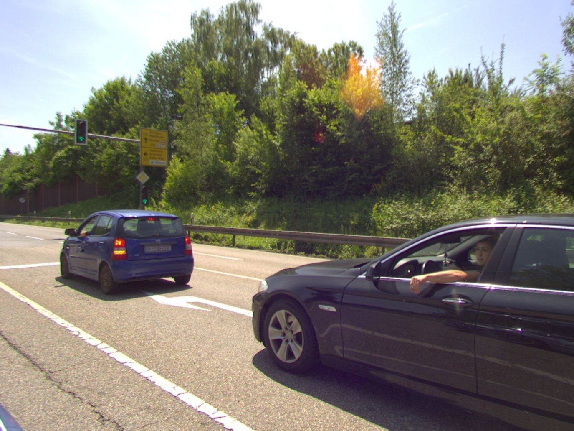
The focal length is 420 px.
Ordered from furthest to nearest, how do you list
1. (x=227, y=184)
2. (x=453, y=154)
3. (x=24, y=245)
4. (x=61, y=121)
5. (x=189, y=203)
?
(x=61, y=121) > (x=189, y=203) > (x=227, y=184) > (x=24, y=245) > (x=453, y=154)

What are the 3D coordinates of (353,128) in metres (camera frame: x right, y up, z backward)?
(2.83, 3.55, -17.30)

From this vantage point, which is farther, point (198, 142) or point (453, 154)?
point (198, 142)

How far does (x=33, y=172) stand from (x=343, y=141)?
50.8 meters

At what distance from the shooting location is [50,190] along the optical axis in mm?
52521

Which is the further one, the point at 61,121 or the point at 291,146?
the point at 61,121

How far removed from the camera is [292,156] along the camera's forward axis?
21.3m

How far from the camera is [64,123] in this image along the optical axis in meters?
55.1

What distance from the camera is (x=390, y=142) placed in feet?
60.7

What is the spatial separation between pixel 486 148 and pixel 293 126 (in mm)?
8874

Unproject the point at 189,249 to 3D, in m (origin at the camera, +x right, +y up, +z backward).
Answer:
(-1.88, -0.65, -8.38)

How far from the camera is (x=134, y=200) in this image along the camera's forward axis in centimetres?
3531

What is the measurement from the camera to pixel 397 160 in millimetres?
16849

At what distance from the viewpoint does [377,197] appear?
17282 millimetres

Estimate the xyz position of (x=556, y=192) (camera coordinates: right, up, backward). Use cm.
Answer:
(848, 70, -1242)

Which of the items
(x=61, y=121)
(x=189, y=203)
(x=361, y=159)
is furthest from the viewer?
(x=61, y=121)

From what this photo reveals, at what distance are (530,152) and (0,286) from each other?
50.1ft

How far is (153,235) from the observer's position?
781 centimetres

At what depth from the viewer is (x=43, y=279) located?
9072 millimetres

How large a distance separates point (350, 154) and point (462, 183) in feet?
16.8

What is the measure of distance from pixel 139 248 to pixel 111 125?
38.7 metres

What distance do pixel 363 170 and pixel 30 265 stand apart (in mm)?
12403

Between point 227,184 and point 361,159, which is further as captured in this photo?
point 227,184
